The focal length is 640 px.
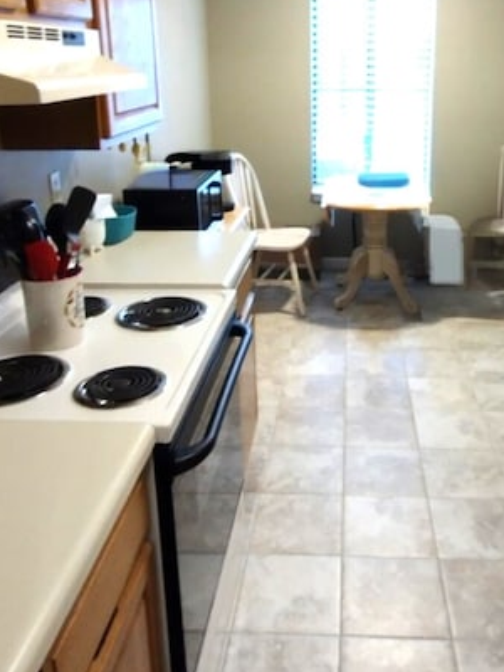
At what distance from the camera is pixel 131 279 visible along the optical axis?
1966mm

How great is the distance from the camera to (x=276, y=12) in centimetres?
403

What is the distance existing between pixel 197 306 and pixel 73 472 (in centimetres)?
71

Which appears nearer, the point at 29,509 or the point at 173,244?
the point at 29,509

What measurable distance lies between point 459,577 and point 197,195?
1.56m

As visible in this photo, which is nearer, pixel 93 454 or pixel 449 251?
pixel 93 454

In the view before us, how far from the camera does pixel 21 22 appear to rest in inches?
50.1

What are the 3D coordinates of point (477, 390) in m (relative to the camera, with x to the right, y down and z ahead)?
(1.06, 0.23, 2.98)

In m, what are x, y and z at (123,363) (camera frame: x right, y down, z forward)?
(-0.27, 0.04, 1.47)

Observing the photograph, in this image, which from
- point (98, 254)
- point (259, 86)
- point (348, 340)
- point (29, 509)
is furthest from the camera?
point (259, 86)

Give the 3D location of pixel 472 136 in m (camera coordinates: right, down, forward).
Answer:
(1.55, -1.40, 4.16)

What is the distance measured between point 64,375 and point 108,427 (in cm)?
28

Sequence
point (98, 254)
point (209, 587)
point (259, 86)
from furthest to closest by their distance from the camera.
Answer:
point (259, 86)
point (98, 254)
point (209, 587)

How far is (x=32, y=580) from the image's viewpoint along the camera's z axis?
914 millimetres

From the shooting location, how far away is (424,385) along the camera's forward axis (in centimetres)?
306

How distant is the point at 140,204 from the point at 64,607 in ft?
5.94

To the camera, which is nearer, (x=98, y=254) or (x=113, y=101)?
(x=113, y=101)

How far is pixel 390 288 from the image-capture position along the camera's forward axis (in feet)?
14.0

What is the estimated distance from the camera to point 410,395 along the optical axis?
2992 mm

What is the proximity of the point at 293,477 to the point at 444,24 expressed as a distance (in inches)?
124

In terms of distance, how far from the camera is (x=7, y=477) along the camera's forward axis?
1109 millimetres

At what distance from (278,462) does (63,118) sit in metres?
1.52

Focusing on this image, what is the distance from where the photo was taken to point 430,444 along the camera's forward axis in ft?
8.69
